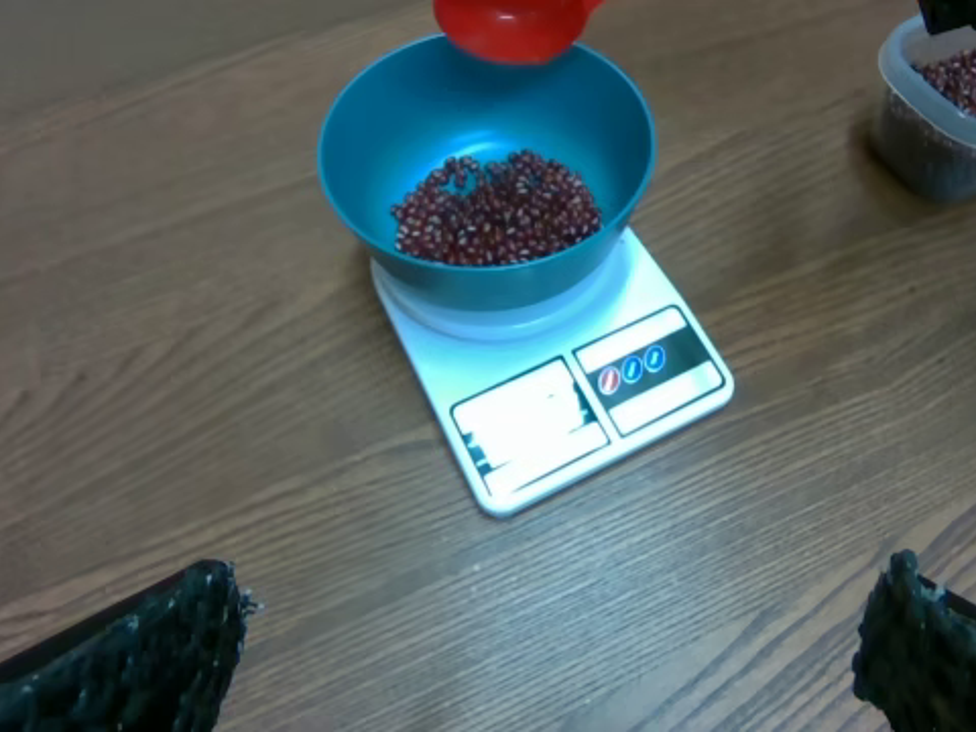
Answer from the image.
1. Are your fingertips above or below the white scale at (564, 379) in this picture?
below
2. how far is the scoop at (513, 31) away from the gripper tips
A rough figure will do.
26 cm
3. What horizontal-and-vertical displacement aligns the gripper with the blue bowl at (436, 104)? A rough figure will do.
left by 7 cm, up by 4 cm
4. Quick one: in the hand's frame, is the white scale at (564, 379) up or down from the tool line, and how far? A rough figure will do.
down by 9 cm
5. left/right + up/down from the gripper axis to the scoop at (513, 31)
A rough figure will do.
left by 2 cm, up by 8 cm
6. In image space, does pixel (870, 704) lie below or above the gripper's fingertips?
below
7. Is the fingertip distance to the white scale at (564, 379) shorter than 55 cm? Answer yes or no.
yes
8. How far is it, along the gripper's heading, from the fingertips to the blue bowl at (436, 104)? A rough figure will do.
34 cm
